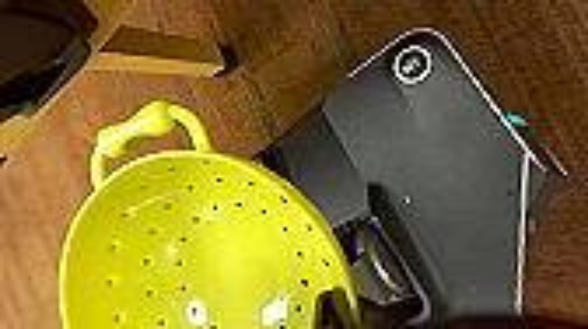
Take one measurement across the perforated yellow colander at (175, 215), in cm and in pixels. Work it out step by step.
Actual size ≈ 11.6 cm
Edges: (78, 215), (320, 215)
Apparent size = 320 - 78 = 242 px
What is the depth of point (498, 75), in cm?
66.7
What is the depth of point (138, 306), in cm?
16.2
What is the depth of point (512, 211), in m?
0.436
